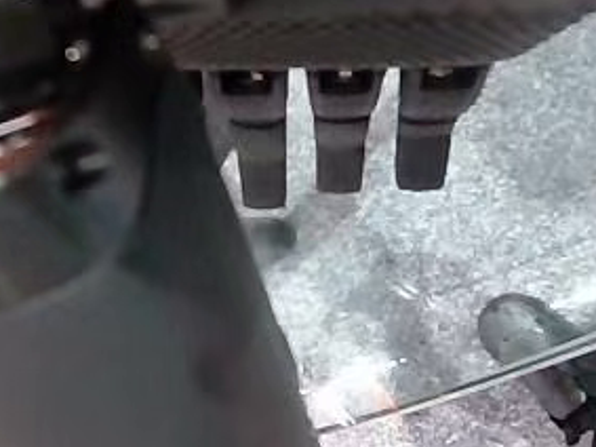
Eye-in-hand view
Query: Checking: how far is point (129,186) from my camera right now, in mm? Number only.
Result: 62
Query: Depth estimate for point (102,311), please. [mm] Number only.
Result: 63
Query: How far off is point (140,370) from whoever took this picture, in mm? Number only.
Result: 68
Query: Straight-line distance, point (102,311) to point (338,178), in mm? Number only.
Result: 107
